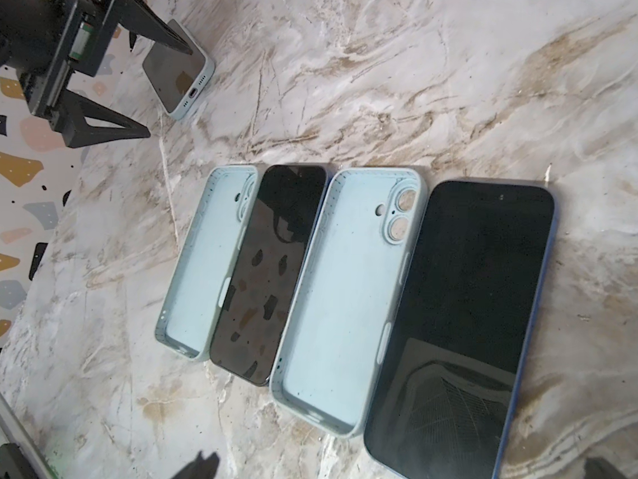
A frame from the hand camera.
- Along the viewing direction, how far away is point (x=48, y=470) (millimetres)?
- Roughly 407mm from the viewpoint.
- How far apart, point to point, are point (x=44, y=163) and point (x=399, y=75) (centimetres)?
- 58.0cm or so.
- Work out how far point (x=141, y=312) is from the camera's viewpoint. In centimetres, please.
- Estimated at 39.0cm.
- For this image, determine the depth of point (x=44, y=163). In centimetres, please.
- About 64.8cm.
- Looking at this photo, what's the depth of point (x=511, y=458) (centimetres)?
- It's roughly 15.0cm from the lens.
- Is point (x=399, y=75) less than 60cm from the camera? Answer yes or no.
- Yes
